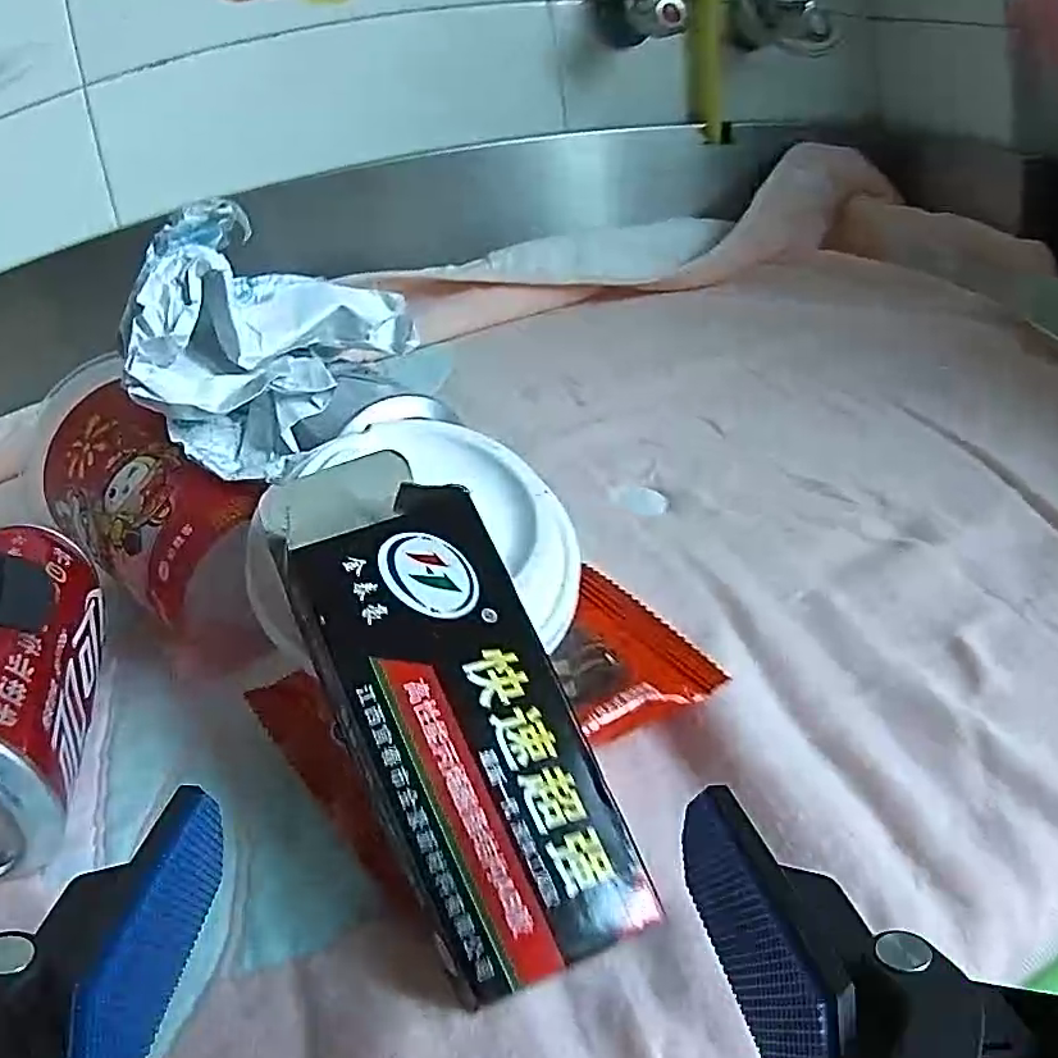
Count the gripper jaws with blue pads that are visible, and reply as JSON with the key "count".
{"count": 2}
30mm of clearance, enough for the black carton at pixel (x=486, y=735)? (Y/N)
N.
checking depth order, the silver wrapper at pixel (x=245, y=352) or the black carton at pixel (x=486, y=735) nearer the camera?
The black carton.
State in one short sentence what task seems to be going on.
A gripper seems to be picking up or sorting discarded packaging and containers.
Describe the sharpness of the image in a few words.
Slightly soft and grainy
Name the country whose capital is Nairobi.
Nairobi is the capital of Kenya.
